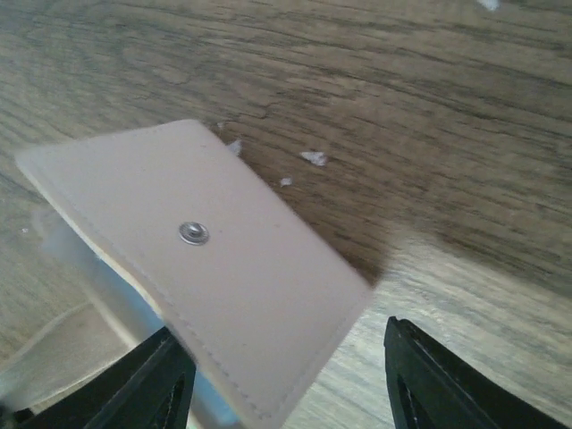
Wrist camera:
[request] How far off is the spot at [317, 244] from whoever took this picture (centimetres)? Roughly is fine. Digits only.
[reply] 13
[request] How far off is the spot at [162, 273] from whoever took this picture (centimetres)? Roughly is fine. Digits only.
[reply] 9
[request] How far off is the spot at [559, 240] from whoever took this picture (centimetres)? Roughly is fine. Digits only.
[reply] 11
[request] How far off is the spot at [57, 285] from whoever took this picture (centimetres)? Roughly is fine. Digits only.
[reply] 24
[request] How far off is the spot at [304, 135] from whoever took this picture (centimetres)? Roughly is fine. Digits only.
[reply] 14
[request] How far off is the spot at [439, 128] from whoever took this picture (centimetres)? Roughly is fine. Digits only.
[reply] 12
